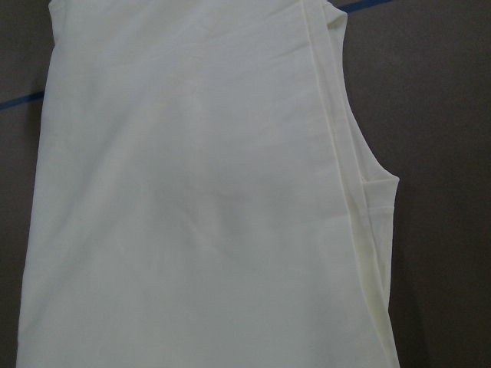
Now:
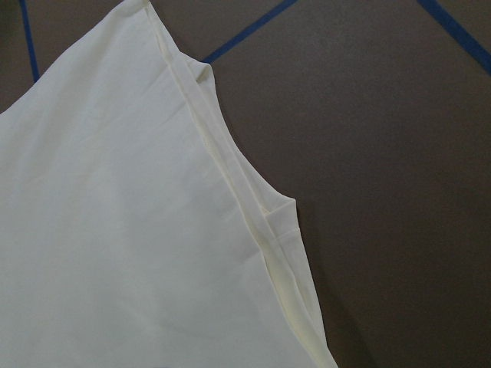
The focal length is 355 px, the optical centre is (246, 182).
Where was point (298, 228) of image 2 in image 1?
[393, 207]
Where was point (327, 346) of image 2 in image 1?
[387, 324]
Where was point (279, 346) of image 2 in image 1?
[338, 308]
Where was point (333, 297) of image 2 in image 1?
[408, 283]
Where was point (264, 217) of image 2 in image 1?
[361, 184]
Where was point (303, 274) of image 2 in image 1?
[384, 251]
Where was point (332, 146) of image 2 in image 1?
[455, 140]
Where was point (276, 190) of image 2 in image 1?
[379, 163]
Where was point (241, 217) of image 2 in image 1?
[335, 176]
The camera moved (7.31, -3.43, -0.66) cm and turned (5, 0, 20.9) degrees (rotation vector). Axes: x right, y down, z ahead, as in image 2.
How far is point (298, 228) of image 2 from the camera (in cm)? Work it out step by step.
Same point in image 1: (393, 207)
Lens distortion: small
Corrected for the turn = (393, 207) rotated by (-5, 0, -20.9) degrees = (398, 183)
Parallax in x = 398 - 298 = 100 px
Pixels from centre = 398 - 246 = 152 px
Depth = (focal length * move right - pixels from centre * move ahead) / parallax = (355 * 7.31 - 152 * (-0.66)) / 100 = (2595.05 - (-100.32)) / 100 = 2695.37 / 100 = 27.0 cm
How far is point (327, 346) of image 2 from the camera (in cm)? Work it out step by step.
Same point in image 1: (387, 324)
Lens distortion: small
Corrected for the turn = (387, 324) rotated by (-5, 0, -20.9) degrees = (440, 298)
Parallax in x = 440 - 327 = 113 px
Pixels from centre = 440 - 246 = 194 px
Depth = (focal length * move right - pixels from centre * move ahead) / parallax = (355 * 7.31 - 194 * (-0.66)) / 113 = (2595.05 - (-128.04)) / 113 = 2723.09 / 113 = 24.1 cm
